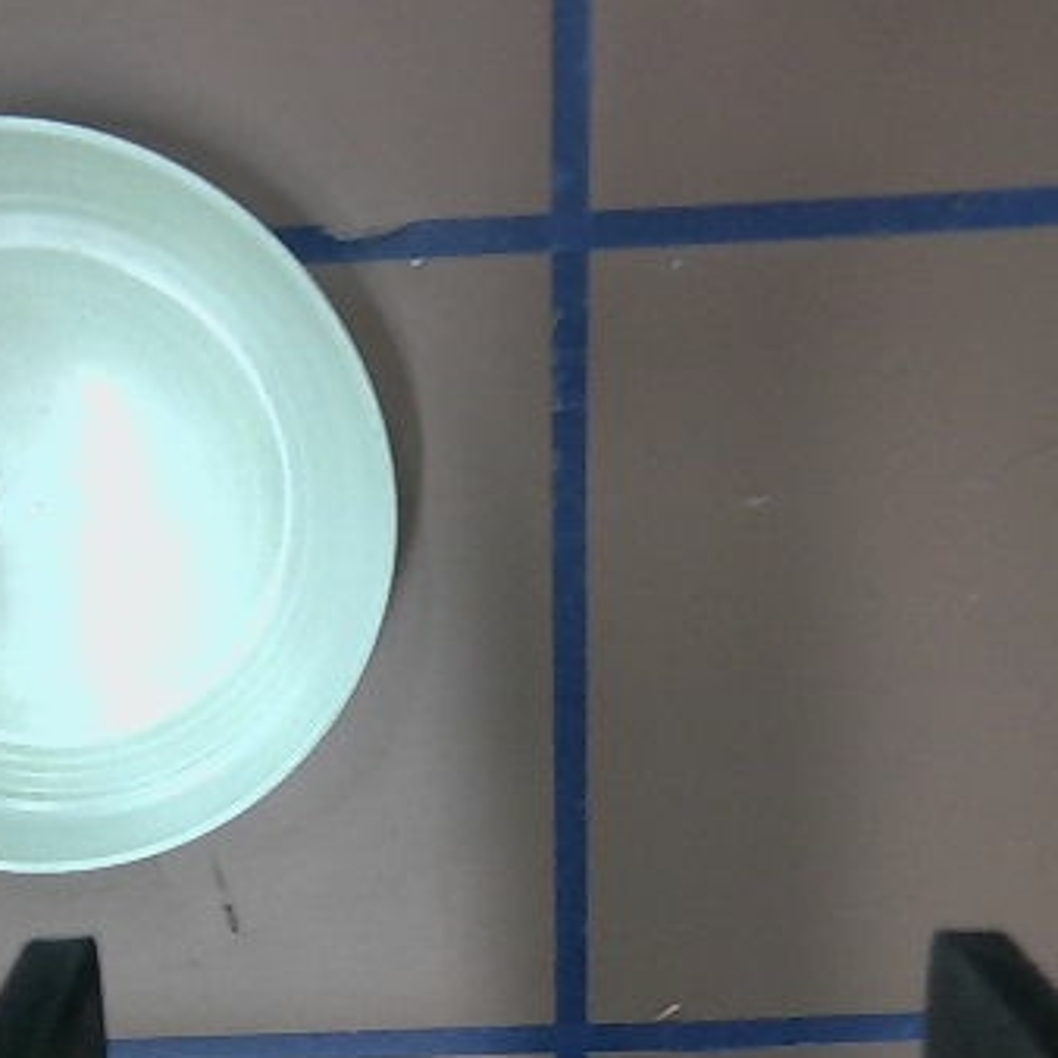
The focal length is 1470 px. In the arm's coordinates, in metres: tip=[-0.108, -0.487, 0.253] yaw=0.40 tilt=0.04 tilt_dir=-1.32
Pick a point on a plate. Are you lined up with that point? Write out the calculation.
Plate: pixel (142, 402)
Where the gripper would land: (474, 530)
Offset right in the image ~ -0.087 m
Offset up in the image ~ 0.038 m
Image right, in the arm's axes = (cos(yaw), sin(yaw)) = (cos(0.40), sin(0.40)) = (0.921, 0.389)
Image up, in the arm's axes = (-sin(yaw), cos(yaw)) = (-0.389, 0.921)
Move = offset right * image right + offset up * image up = -0.087 * (0.921, 0.389) + 0.038 * (-0.389, 0.921) = (-0.095, 0.001) m
New position = tip + move = (-0.108, -0.487) + (-0.095, 0.001) = (-0.203, -0.486) m
Length of the move = sqrt((-0.095)**2 + 0.001**2) = 0.095 m
Lined up (within 0.02 m)? 0.095 >= 0.02, so no
